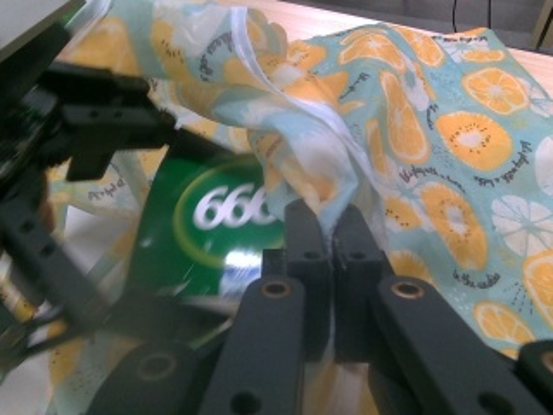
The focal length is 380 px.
Depth reading at the fruit-print bag @ 524,173? Give it in centimeters. Digits only.
22.3
When you look at this photo, can you tell me which of the two, pixel 439,142 or pixel 410,370, is positioned farther away from the camera that took it?
pixel 439,142
distance camera pixel 273,279
Give it in centimeters. Digits only.
7.3
Find the real distance, not the image one, between pixel 294,114 and the fruit-print bag @ 524,173. Give it in centimeters. Digits only.
17.9
Please report the distance between the lens and pixel 311,355. Give it in centimeters. Digits only.
7.9
